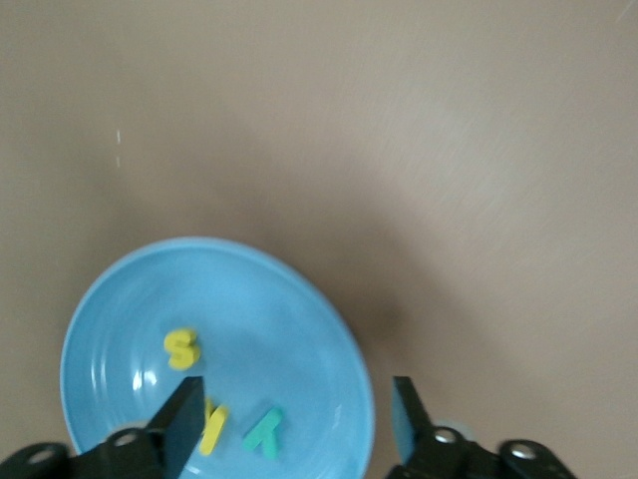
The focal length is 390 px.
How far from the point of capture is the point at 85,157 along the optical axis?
249 millimetres

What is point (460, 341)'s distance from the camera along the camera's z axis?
0.720 feet

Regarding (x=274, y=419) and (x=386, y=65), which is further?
(x=274, y=419)

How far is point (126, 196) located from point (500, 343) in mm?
245

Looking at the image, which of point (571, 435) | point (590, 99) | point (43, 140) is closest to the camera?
point (590, 99)

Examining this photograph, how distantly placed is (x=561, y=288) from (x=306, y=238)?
14.2 centimetres

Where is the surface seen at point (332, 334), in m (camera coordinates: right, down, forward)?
(0.006, 0.053, 0.225)

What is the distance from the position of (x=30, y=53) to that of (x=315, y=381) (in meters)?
0.277

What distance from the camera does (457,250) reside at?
213 mm

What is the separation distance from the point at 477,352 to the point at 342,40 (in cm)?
19.0

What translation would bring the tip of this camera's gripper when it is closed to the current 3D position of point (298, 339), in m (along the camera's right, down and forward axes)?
(-0.004, -0.005, 0.068)

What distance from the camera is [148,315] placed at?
246 mm

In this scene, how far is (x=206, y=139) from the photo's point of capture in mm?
232

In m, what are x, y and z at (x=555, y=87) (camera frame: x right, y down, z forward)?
(0.118, -0.079, 0.194)

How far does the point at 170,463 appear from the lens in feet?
0.391

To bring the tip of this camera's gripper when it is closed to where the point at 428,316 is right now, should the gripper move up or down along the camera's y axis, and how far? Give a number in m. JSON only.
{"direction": "up", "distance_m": 0.020}

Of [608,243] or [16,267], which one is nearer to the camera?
[608,243]

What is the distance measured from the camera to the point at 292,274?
228 millimetres

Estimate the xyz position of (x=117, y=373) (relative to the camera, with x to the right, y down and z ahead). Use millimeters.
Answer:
(-135, 86, 253)

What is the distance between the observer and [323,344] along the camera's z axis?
0.229 m

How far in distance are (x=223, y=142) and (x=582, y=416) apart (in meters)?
0.257

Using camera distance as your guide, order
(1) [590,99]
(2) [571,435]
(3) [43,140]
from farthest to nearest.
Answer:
(3) [43,140], (2) [571,435], (1) [590,99]

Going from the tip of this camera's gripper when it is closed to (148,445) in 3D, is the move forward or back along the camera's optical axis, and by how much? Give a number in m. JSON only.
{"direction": "back", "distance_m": 0.059}

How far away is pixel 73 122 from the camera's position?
24.8cm

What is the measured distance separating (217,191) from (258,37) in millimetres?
91

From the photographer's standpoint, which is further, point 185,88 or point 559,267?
point 185,88

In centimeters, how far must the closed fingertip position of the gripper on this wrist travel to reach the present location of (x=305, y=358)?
7.0
